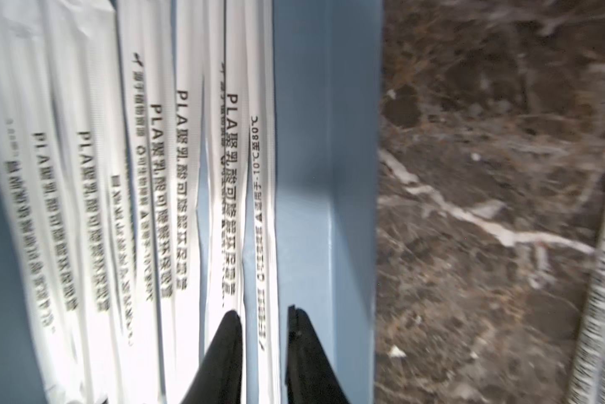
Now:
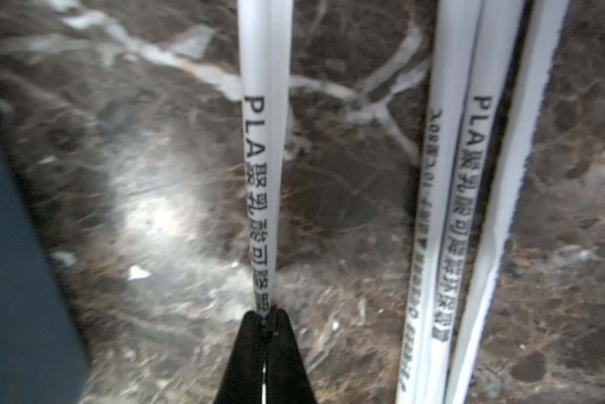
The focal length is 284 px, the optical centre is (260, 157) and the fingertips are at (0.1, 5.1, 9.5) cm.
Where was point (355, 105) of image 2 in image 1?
[594, 258]
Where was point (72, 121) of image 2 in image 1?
[388, 246]
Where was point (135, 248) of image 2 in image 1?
[400, 334]
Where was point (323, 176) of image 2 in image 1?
[559, 302]
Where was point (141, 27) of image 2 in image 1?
[454, 197]
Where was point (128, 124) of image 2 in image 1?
[425, 252]
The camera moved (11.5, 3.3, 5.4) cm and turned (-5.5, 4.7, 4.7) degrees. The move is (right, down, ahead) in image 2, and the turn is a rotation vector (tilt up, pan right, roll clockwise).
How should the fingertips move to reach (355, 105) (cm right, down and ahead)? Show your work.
Match in image 1: (594, 258)
Lens distortion: small
With the camera's turn undone = (594, 258) rotated by (5.5, -4.7, -4.7) degrees = (542, 198)
Shift in x = 542 - 355 = 187 px
Pixels from centre = 542 - 260 = 282 px
Depth = (focal length * move right - pixels from centre * move ahead) / shift = (284 * 11.5 - 282 * 5.4) / 187 = (3266 - 1522.8) / 187 = 1743.2 / 187 = 9.3 cm
Right of the camera = (x - centre x) * depth / focal length = (355 - 260) * 9.3 / 284 = 3.1 cm
Down from the camera = (y - centre y) * depth / focal length = (105 - 157) * 9.3 / 284 = -1.7 cm
From the fingertips = (right, down, depth) - fingertips = (3.1, -1.7, 9.3) - (0.1, 5.1, 9.5) = (3.0, -6.8, -0.2) cm
If I closed now, would that point be between the fingertips? no
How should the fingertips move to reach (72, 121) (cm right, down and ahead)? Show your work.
Match in image 1: (388, 246)
Lens distortion: small
With the camera's turn undone = (388, 246) rotated by (5.5, -4.7, -4.7) degrees = (364, 205)
Shift in x = 364 - 72 = 292 px
Pixels from centre = 364 - 260 = 104 px
Depth = (focal length * move right - pixels from centre * move ahead) / shift = (284 * 11.5 - 104 * 5.4) / 292 = (3266 - 561.6) / 292 = 2704.4 / 292 = 9.3 cm
Right of the camera = (x - centre x) * depth / focal length = (72 - 260) * 9.3 / 284 = -6.2 cm
Down from the camera = (y - centre y) * depth / focal length = (121 - 157) * 9.3 / 284 = -1.2 cm
From the fingertips = (right, down, depth) - fingertips = (-6.2, -1.2, 9.3) - (0.1, 5.1, 9.5) = (-6.3, -6.3, -0.2) cm
If I closed now, would that point be between the fingertips? no
